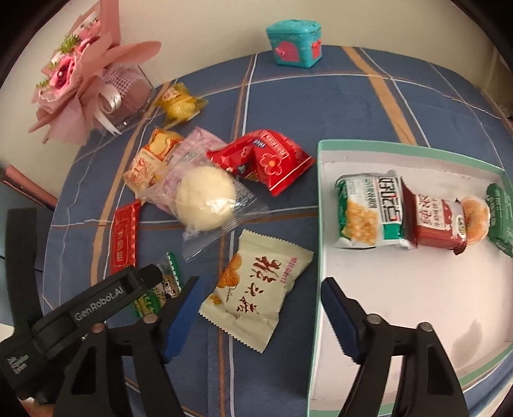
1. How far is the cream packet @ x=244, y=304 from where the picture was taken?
That's 0.142 meters.
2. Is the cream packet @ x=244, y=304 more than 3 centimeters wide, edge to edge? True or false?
true
